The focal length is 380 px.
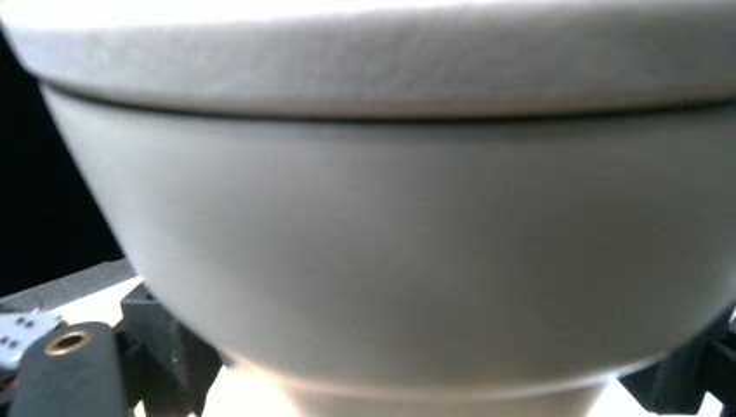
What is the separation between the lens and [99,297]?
500mm

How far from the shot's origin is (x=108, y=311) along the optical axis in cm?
47.8
